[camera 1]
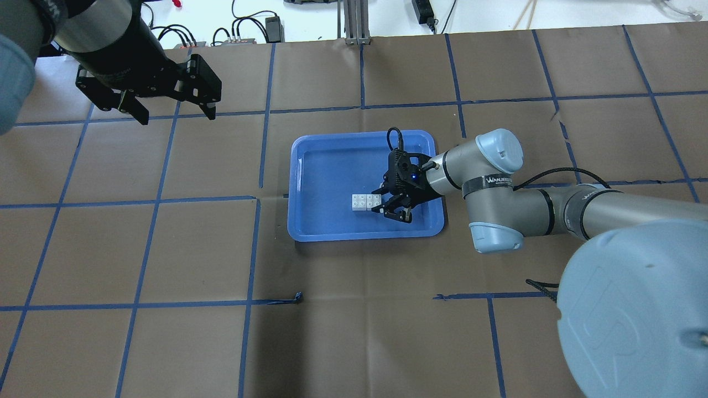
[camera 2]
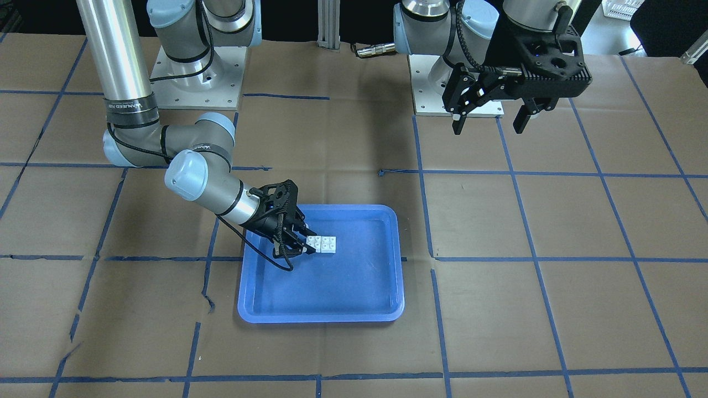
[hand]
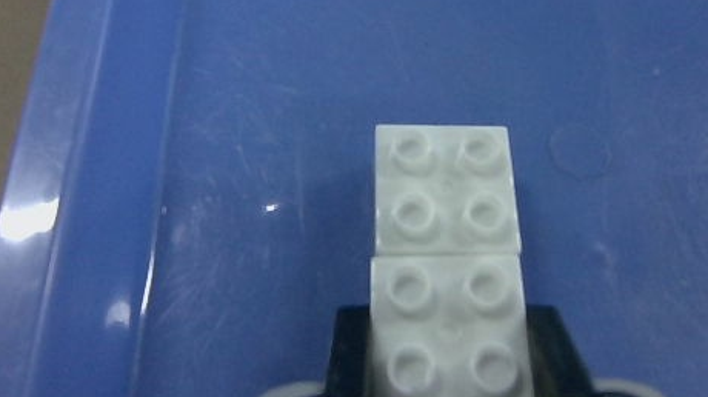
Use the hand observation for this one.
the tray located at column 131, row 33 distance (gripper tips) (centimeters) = 10.9
